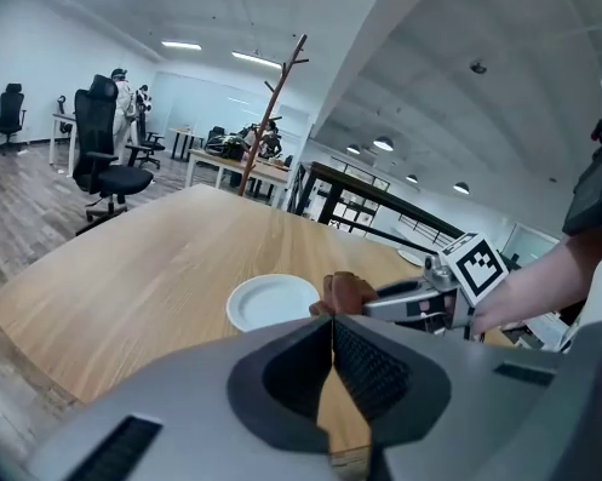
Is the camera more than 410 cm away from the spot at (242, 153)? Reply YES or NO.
NO.
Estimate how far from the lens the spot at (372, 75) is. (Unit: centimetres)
284 cm.
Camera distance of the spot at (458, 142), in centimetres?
348 cm.
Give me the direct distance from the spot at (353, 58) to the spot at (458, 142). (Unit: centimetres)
458 cm.
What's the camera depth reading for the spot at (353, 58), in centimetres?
121 cm.
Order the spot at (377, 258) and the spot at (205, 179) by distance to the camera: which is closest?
The spot at (377, 258).
